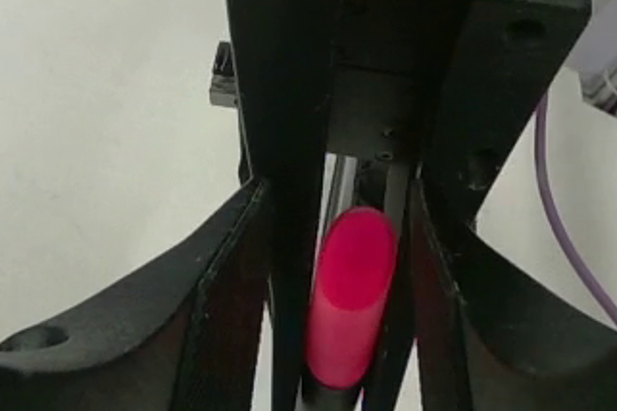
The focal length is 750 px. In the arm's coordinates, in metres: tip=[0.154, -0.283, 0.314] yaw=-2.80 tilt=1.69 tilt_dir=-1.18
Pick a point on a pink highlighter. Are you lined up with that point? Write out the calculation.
Pink highlighter: pixel (354, 271)
Spot straight below the gripper: (314, 252)
Gap right in the picture ≈ 0.008 m
Gap up in the picture ≈ -0.003 m
Picture right, in the arm's axes = (cos(yaw), sin(yaw)) = (cos(-2.80), sin(-2.80)) = (-0.942, -0.335)
Picture up, in the arm's axes = (-sin(yaw), cos(yaw)) = (0.335, -0.942)
Move = gap right × picture right + gap up × picture up = 0.008 × (-0.942, -0.335) + (-0.003) × (0.335, -0.942) = (-0.009, 0.000) m
Goal = tip + move = (0.154, -0.283) + (-0.009, 0.000) = (0.145, -0.283) m
Length of the move = √((-0.009)² + 0.000²) = 0.009 m
Lined up (within 0.02 m)? 0.009 < 0.02, so yes
